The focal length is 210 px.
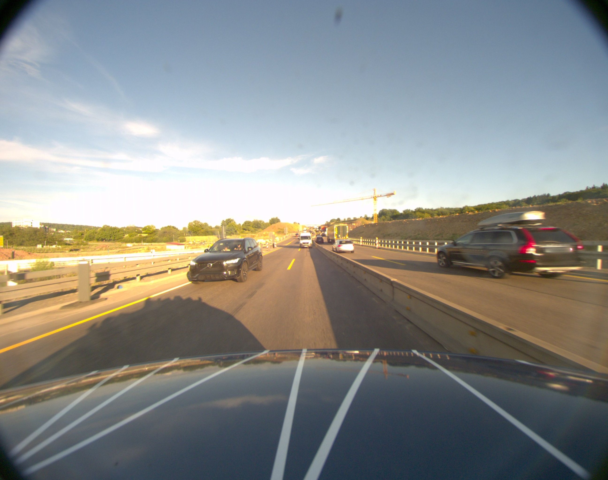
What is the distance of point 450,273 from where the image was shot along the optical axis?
9.35 meters

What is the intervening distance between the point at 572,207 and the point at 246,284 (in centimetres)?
2589

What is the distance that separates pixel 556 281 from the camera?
5.46 metres

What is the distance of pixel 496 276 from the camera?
8.47 m

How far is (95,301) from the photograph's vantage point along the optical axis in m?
6.33

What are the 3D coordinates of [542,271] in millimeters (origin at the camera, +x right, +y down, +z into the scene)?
(6349, 786, 5703)

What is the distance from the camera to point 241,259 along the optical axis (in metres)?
8.16

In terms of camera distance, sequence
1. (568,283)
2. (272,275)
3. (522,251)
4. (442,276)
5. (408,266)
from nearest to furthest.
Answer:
(568,283), (522,251), (442,276), (272,275), (408,266)

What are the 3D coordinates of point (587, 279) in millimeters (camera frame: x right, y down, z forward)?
(6526, 871, 4946)

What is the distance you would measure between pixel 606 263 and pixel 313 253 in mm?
20849

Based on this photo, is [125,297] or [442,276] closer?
[125,297]

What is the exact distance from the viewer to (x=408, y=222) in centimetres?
4556

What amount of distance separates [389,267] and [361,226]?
227ft

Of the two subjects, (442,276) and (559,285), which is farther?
(442,276)

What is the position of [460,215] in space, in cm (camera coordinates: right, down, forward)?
(2247, -385, 3100)

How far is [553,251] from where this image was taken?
559cm

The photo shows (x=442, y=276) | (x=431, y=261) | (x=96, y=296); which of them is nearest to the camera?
(x=96, y=296)

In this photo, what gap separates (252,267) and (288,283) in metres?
2.10

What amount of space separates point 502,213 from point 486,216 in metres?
1.75

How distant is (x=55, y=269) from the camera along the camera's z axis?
14.1m

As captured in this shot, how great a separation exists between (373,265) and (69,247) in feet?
363

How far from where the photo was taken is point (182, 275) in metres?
11.2

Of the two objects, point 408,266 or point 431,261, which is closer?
point 408,266
